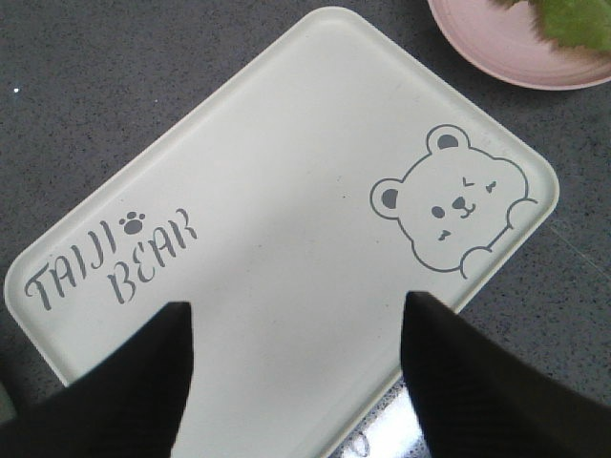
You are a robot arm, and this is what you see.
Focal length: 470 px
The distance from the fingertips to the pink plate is 39 centimeters.
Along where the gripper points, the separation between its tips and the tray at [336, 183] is 27 centimeters.
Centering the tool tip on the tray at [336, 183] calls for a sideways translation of 4 centimeters right.
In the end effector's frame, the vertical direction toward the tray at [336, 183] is down.
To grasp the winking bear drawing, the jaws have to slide right.
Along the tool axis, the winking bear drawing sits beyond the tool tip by 25 centimeters.
